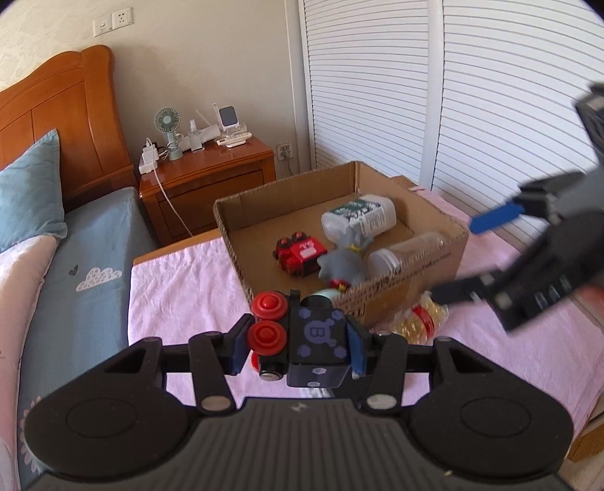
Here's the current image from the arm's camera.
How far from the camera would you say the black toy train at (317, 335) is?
approximately 129 millimeters
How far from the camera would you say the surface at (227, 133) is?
approximately 1015 millimeters
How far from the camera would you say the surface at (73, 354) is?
approximately 365 millimeters
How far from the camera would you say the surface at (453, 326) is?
approximately 278 millimeters
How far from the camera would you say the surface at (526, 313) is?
approximately 96 millimeters
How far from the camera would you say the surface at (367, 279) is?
approximately 289 millimeters
